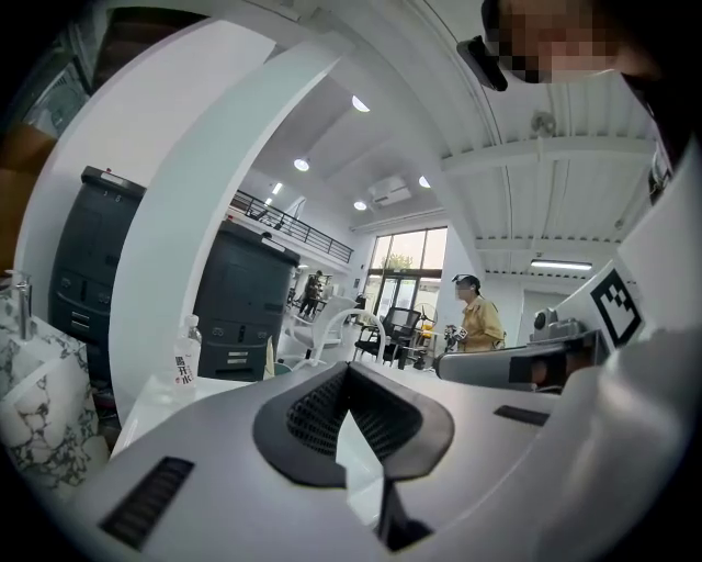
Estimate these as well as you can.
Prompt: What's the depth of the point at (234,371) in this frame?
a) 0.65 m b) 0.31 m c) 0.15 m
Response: a

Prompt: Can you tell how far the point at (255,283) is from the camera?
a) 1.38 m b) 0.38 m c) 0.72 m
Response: c

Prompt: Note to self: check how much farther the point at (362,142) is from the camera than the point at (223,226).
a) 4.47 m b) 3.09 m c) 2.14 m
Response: b

